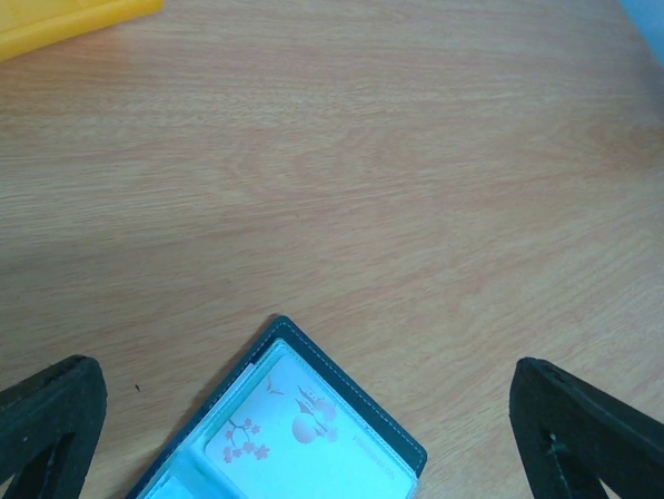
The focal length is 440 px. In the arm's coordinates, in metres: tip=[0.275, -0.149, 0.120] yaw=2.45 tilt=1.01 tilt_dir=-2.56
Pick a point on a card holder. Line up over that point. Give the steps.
Card holder: pixel (182, 471)
Where the gripper would land: (201, 416)
Gap right in the picture ≈ -0.005 m
Gap up in the picture ≈ -0.020 m
Picture right, in the arm's axes = (cos(yaw), sin(yaw)) = (cos(2.45), sin(2.45)) = (-0.770, 0.638)
Picture up, in the arm's axes = (-sin(yaw), cos(yaw)) = (-0.638, -0.770)
Move = gap right · picture right + gap up · picture up = -0.005 · (-0.770, 0.638) + (-0.020) · (-0.638, -0.770) = (0.017, 0.012) m
Goal = tip + move = (0.275, -0.149) + (0.017, 0.012) = (0.292, -0.137) m
Distance to move = √(0.017² + 0.012²) = 0.021 m
Lined up already (within 0.02 m)? 0.021 ≥ 0.02, so no
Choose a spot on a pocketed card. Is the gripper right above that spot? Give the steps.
Pocketed card: pixel (287, 429)
Where the gripper would land: (201, 416)
Gap right in the picture ≈ 0.037 m
Gap up in the picture ≈ -0.004 m
Picture right, in the arm's axes = (cos(yaw), sin(yaw)) = (cos(2.45), sin(2.45)) = (-0.770, 0.638)
Picture up, in the arm's axes = (-sin(yaw), cos(yaw)) = (-0.638, -0.770)
Move = gap right · picture right + gap up · picture up = 0.037 · (-0.770, 0.638) + (-0.004) · (-0.638, -0.770) = (-0.026, 0.027) m
Goal = tip + move = (0.275, -0.149) + (-0.026, 0.027) = (0.249, -0.122) m
Distance to move = √((-0.026)² + 0.027²) = 0.037 m
Lined up (within 0.02 m)? 0.037 ≥ 0.02, so no
